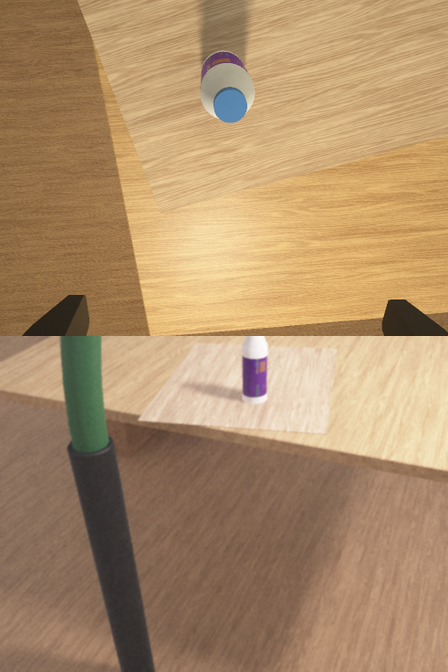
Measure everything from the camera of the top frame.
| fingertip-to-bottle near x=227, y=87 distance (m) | 0.266 |
